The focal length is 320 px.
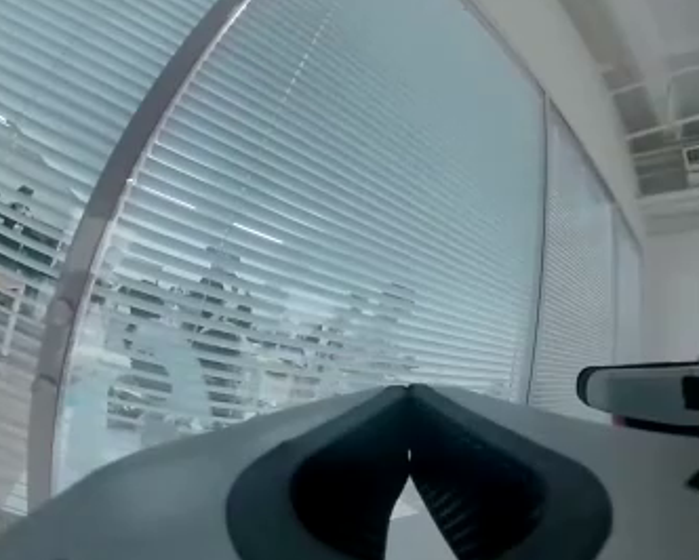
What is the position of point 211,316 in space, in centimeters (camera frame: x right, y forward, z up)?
(-20.9, 47.9, -5.7)

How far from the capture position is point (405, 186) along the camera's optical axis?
2.249 feet

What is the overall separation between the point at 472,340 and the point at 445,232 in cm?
29.6

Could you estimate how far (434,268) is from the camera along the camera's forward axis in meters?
0.725

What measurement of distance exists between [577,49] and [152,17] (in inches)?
103.02

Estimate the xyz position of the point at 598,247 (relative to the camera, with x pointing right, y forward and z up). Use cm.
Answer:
(134.5, 139.0, 15.4)

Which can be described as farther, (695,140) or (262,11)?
(695,140)

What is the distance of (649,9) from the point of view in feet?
3.629

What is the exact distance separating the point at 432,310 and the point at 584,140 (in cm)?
155.2

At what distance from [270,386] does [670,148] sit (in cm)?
383.7

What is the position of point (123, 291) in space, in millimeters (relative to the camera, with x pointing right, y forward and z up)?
(-314, 411, -21)

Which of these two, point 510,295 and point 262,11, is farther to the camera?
point 510,295

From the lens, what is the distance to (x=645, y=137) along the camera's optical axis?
209.2 centimetres

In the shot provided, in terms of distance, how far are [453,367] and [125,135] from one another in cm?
80.1

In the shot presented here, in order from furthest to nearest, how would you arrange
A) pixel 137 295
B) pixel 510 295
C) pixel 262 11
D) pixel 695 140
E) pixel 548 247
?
pixel 695 140
pixel 548 247
pixel 510 295
pixel 262 11
pixel 137 295

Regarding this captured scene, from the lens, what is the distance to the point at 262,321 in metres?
0.524

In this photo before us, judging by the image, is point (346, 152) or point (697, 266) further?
point (697, 266)

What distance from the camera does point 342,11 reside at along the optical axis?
23.57 inches

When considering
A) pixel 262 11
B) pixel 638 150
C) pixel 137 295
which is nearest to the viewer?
pixel 137 295

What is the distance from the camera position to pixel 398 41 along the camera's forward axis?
686 mm

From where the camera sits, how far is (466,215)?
2.595 ft

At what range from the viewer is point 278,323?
1.768 feet

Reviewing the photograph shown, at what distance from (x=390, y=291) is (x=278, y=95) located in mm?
443
